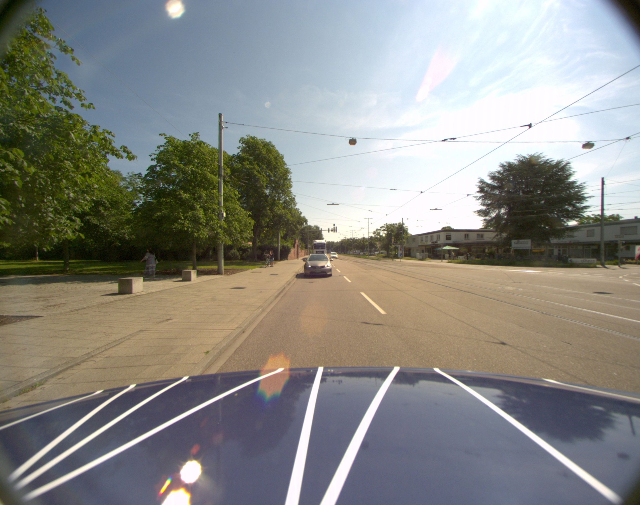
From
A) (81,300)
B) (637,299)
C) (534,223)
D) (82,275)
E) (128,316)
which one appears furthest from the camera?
(534,223)

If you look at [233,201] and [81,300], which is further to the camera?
[233,201]

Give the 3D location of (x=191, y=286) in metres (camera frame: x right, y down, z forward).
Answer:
(-5.87, 1.42, 10.20)

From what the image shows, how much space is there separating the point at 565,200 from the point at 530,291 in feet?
125

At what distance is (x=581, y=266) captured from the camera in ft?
92.6

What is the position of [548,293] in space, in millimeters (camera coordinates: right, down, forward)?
(9392, 1605, 9305)

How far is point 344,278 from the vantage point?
13364 millimetres

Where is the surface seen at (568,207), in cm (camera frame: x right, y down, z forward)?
(3913, -749, 3558)

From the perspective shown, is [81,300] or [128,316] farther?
[81,300]

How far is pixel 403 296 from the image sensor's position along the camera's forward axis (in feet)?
27.6

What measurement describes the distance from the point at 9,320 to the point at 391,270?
19.8 metres

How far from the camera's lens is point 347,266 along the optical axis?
24037 mm

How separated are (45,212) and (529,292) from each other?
16.9 meters

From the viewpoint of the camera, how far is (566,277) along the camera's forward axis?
15409mm

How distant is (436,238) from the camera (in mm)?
55567

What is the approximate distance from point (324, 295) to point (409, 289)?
388 cm

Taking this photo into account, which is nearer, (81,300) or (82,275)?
(81,300)

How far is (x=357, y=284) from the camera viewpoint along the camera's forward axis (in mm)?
11157

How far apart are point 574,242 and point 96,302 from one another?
67538 mm

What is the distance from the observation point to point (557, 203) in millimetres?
34083

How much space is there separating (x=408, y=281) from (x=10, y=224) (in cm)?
1459

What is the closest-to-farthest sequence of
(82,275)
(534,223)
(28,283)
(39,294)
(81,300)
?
(81,300) < (39,294) < (28,283) < (82,275) < (534,223)

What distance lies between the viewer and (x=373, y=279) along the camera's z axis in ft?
43.8
